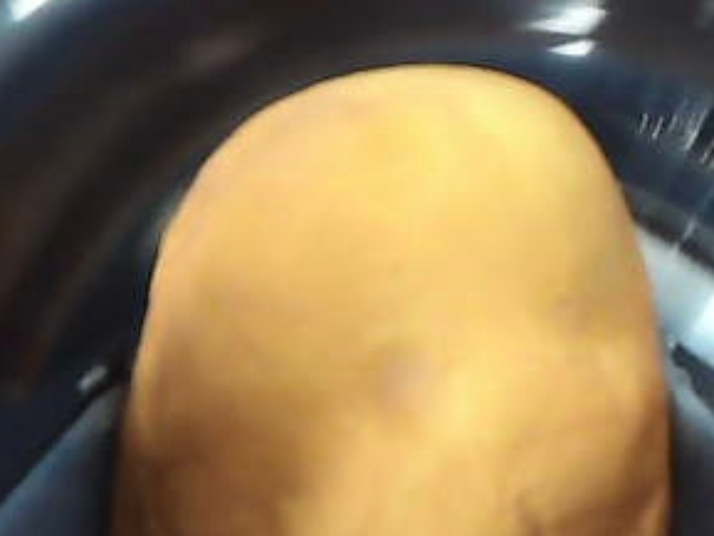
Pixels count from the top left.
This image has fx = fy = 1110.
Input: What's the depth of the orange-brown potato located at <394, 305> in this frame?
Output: 3.8 inches
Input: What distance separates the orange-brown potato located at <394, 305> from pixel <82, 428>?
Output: 1.4 inches
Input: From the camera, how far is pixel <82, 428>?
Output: 4.3 inches
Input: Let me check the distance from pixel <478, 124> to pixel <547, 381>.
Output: 1.0 inches
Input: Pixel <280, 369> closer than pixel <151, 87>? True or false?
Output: true
